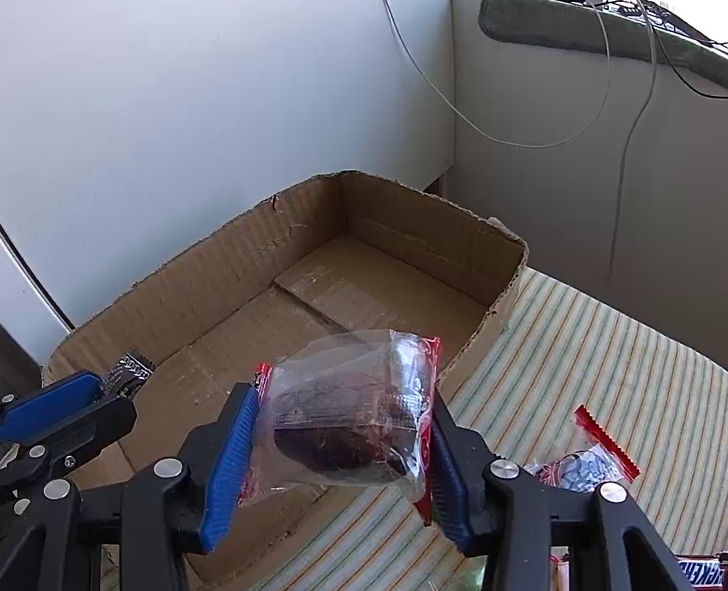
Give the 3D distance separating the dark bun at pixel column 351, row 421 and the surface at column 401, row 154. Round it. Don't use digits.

Nineteen inches.

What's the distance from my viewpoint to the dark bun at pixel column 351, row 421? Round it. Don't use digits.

Three inches.

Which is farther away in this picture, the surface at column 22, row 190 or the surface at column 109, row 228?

The surface at column 109, row 228.

